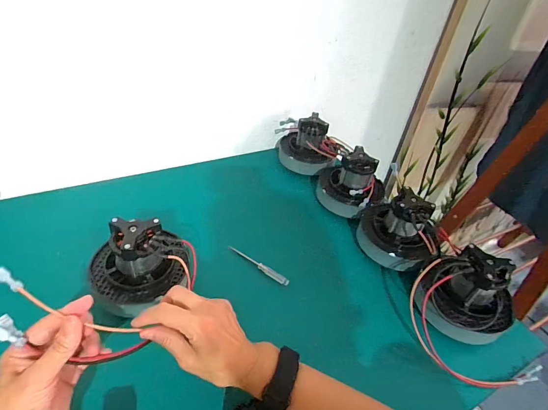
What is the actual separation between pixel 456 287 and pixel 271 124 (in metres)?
0.508

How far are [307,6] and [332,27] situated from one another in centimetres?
7.8

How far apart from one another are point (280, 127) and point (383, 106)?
326mm

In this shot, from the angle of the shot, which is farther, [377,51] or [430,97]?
[430,97]

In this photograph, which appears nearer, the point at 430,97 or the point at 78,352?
the point at 78,352

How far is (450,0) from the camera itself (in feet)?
2.584

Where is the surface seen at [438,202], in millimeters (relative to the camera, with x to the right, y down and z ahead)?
(625, -10, 1262)

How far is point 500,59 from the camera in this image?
34.35 inches

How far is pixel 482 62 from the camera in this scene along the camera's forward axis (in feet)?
2.850

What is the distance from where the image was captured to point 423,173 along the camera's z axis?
110.5 centimetres

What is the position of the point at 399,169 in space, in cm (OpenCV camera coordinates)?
(40.4, -11.4, 106.5)

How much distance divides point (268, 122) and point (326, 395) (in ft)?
1.916

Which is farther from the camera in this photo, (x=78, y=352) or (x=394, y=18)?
(x=394, y=18)

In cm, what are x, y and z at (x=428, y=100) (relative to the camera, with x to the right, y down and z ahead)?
(42.9, -28.9, 92.0)

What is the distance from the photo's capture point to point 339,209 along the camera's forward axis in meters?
0.632

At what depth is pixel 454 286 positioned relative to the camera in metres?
0.454

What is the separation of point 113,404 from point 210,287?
0.804ft

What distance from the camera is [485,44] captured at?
83.7cm

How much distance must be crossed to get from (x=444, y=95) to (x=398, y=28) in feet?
0.793

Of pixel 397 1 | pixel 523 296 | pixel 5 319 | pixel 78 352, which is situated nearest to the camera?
pixel 5 319

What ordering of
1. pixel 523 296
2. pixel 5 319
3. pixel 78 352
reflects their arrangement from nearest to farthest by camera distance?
pixel 5 319
pixel 78 352
pixel 523 296

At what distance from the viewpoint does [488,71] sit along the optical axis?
35.17 inches

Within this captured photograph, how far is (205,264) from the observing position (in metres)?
0.596
